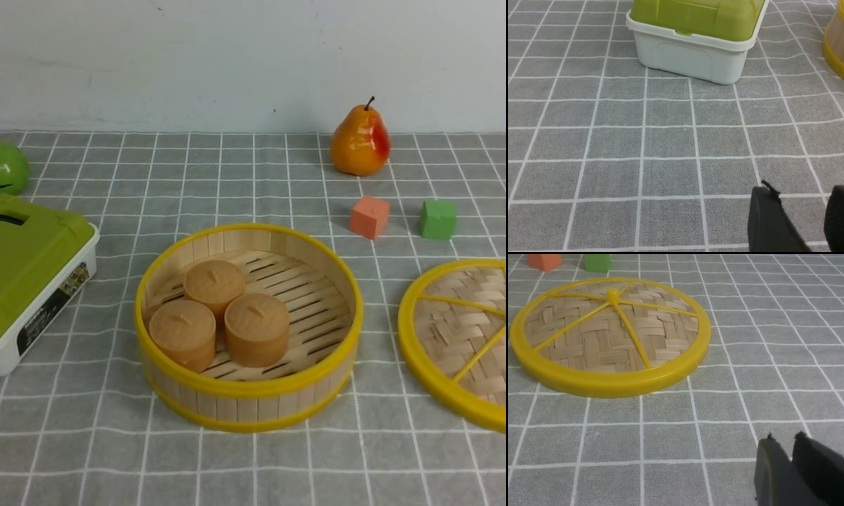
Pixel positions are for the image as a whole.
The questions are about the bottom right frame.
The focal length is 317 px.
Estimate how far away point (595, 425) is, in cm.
27.8
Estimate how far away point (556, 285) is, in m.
0.465
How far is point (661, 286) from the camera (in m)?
0.435
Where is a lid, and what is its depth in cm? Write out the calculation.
Pixel: (610, 336)
Endpoints: (512, 347), (711, 328)
Apparent size = sqrt((711 - 512)^2 + (347 - 328)^2) = 200 px
True size: about 21.2 cm
Distance from the camera = focal length * true size / apparent size = 317 * 21.2 / 200 = 33.6 cm
